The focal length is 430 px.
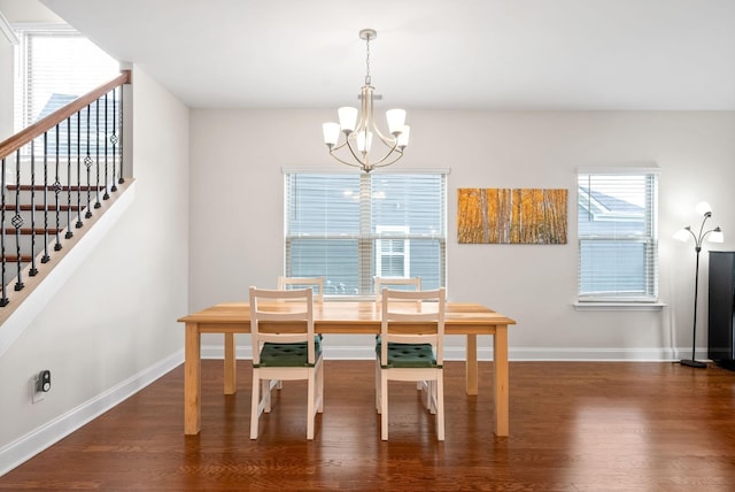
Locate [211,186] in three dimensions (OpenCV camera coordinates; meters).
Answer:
(-1.71, -0.65, 4.75)

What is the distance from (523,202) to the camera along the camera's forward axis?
4.71m

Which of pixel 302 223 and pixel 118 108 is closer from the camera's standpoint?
pixel 118 108

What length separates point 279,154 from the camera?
4.75m

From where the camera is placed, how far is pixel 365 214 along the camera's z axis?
479cm

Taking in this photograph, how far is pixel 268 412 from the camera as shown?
10.3 ft

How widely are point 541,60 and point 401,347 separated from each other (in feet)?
8.32

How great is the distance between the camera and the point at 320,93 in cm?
427

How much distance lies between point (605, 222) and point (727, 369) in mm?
1845

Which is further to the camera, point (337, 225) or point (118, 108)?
point (337, 225)

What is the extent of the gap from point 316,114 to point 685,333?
466cm

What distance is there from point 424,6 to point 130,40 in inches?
85.3

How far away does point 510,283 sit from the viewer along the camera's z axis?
4.73 meters

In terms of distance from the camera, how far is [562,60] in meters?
3.49

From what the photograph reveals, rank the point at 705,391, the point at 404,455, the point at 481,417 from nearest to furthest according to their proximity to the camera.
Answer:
the point at 404,455, the point at 481,417, the point at 705,391

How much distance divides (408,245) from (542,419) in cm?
227

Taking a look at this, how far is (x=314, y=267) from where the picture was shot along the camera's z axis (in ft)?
15.8

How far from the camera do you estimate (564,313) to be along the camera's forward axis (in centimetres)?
471

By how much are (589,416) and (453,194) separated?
251 centimetres

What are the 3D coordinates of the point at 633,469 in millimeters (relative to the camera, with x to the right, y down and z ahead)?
(1461, 1227, 2381)

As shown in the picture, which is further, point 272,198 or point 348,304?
point 272,198

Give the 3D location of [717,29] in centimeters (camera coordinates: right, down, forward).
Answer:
(243, -150, 301)

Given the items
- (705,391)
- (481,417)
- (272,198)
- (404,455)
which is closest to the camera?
(404,455)
